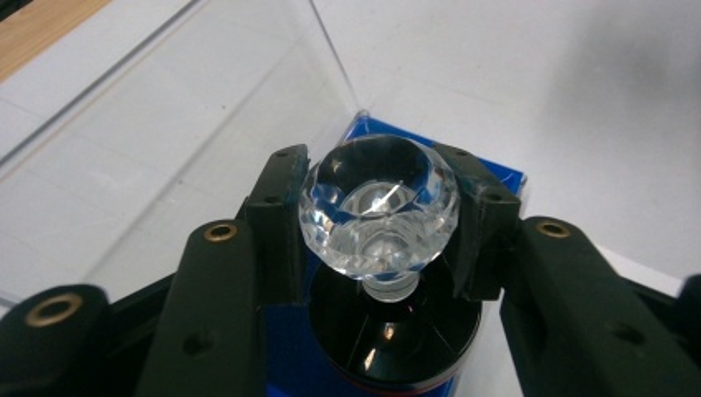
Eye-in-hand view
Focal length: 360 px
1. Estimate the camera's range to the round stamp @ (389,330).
93 millimeters
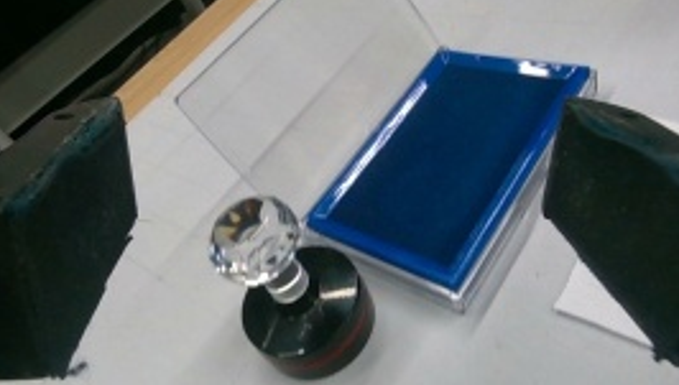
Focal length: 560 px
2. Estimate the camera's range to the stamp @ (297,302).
219 millimeters
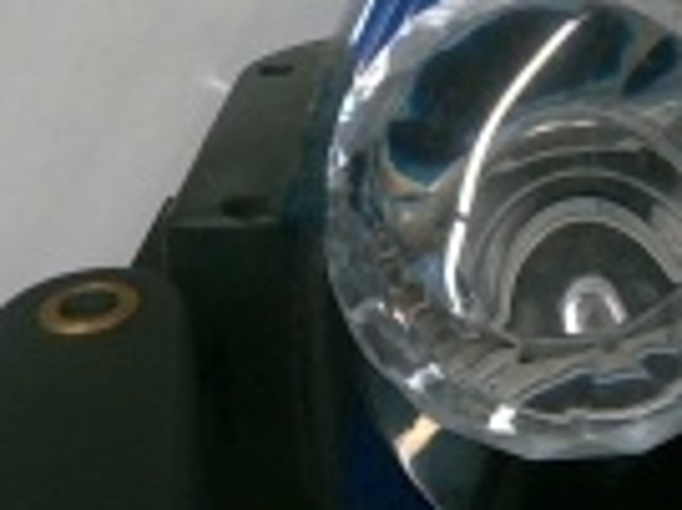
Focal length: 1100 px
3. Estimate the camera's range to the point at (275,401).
85 millimeters
